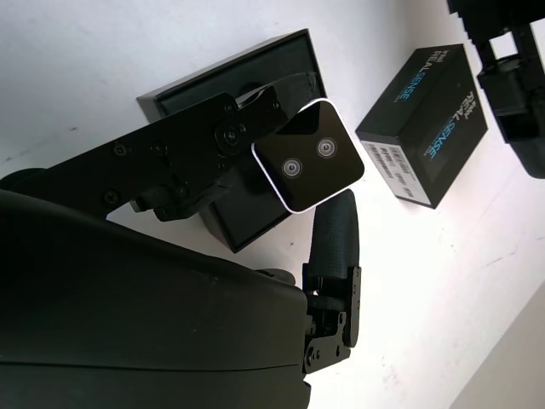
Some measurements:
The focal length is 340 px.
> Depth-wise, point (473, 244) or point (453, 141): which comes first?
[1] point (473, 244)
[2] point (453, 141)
2
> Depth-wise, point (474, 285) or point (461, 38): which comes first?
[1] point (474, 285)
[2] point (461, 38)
2
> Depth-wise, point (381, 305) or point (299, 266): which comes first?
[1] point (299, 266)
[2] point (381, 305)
1
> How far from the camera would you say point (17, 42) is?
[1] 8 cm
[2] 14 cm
2
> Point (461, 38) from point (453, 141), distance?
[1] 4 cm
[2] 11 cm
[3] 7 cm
2
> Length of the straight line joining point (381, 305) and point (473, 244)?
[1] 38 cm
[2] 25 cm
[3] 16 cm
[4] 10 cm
3
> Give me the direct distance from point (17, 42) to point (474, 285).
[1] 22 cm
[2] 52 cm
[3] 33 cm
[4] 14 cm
2
